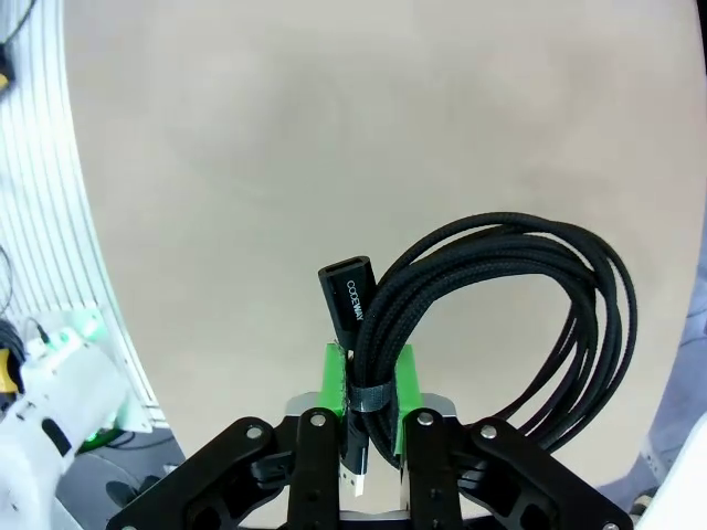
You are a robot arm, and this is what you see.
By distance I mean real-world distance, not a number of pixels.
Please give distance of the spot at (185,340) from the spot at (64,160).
33.2 centimetres
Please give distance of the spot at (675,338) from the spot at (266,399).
45.5 centimetres
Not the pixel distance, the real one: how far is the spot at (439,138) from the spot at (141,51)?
25.2 centimetres
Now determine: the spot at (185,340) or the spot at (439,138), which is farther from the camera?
the spot at (185,340)
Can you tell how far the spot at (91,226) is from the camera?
46.9 centimetres
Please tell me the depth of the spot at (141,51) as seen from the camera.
26.0 centimetres
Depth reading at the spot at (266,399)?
38.2 centimetres
